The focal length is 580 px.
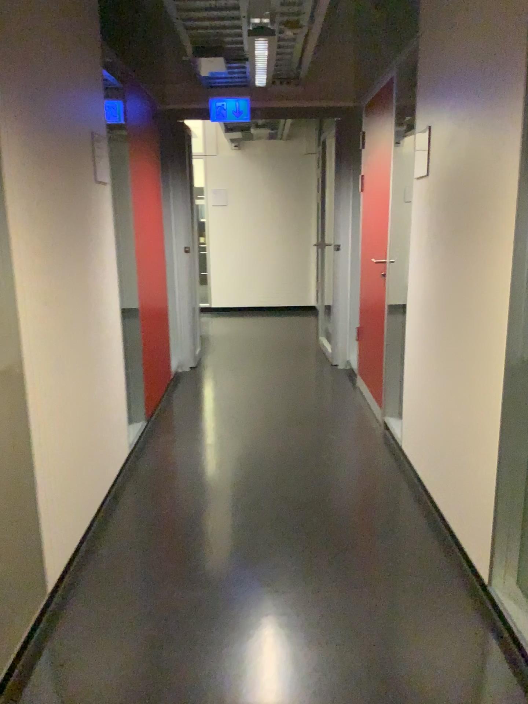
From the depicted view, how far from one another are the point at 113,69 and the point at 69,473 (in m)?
2.07

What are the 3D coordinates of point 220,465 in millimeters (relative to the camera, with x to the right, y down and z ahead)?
(-236, 665, 3225)

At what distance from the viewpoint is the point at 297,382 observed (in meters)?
4.83

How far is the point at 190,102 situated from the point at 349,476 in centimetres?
331

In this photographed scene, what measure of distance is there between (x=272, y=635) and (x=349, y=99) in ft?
13.4

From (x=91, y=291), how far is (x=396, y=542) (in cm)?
170

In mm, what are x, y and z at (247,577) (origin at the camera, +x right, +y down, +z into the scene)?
(-58, 876, 2195)

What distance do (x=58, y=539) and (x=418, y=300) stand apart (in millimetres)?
1902

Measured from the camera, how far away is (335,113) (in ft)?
16.0

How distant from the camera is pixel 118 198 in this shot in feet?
10.5

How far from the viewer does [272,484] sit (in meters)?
2.98

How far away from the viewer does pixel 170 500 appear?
281 cm

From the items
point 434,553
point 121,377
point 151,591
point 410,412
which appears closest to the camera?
point 151,591

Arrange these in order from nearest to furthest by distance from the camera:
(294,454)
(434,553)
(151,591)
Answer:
1. (151,591)
2. (434,553)
3. (294,454)

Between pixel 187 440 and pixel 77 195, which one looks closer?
pixel 77 195

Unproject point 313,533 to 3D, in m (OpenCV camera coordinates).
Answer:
(0.22, 0.81, 2.50)

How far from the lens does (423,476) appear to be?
8.95 ft

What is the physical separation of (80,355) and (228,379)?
2.52 metres

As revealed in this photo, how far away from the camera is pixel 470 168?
6.74 ft

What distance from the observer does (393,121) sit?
3395 mm

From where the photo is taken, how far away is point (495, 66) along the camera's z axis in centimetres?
181

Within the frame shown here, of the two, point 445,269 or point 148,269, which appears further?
point 148,269
